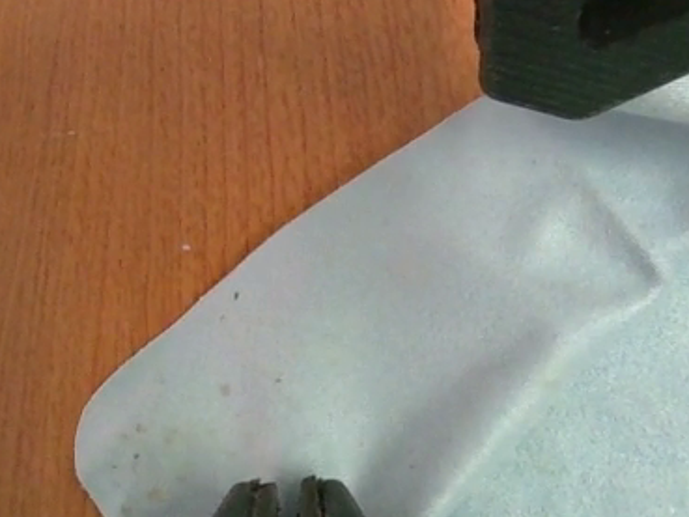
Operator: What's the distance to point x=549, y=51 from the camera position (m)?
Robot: 0.08
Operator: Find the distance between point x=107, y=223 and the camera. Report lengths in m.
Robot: 0.12
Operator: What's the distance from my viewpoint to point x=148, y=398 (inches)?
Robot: 4
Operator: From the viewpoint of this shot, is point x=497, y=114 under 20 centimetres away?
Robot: Yes.
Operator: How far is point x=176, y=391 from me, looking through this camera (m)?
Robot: 0.11
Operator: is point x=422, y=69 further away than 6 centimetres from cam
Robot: Yes.
